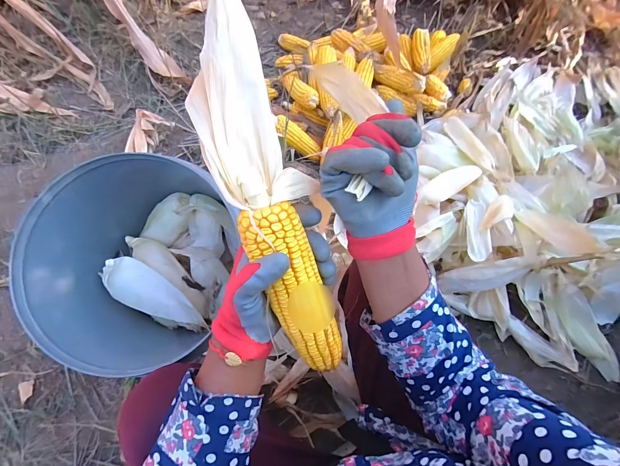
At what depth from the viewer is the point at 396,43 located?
2.809ft

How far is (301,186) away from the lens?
10.51 inches

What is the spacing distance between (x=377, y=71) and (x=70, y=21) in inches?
44.18

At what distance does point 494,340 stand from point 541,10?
3.801ft

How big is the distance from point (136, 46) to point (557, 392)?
1.504 meters

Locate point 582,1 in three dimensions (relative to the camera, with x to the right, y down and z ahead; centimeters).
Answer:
(110.1, -93.5, 119.1)

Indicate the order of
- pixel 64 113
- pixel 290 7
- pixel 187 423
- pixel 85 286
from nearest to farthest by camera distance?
1. pixel 187 423
2. pixel 85 286
3. pixel 64 113
4. pixel 290 7

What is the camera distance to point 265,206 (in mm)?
249

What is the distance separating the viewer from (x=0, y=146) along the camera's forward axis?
2.791ft

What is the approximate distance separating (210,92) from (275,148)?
68 millimetres

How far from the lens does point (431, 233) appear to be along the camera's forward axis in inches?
27.15

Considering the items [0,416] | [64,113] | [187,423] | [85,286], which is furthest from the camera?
[64,113]

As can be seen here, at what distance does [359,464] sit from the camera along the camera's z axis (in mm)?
306

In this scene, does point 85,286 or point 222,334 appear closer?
point 222,334

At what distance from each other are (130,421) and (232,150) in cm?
31.6

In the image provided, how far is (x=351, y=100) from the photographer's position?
327 millimetres

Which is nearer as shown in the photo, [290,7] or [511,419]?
[511,419]

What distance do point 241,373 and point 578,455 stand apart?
0.860ft

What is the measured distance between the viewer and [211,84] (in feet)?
0.787

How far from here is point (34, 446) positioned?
2.150ft

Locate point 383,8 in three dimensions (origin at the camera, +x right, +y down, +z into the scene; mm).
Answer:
(214, -653, 858)

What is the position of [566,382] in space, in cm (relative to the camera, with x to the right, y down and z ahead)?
(61.4, 35.7, 70.6)

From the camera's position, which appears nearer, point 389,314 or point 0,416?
point 389,314
